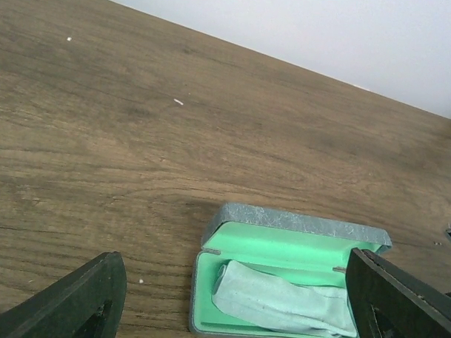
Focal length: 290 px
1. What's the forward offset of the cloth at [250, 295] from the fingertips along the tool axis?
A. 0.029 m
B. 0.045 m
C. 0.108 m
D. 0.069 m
C
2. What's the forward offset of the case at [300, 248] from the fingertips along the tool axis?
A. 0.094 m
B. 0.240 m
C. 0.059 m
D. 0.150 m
D
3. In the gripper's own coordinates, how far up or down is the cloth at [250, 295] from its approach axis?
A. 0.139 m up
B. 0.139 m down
B
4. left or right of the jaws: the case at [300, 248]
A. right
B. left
A
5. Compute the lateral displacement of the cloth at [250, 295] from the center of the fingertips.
0.013 m right
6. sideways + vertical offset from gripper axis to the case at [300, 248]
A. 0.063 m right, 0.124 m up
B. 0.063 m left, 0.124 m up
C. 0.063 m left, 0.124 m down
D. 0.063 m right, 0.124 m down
D
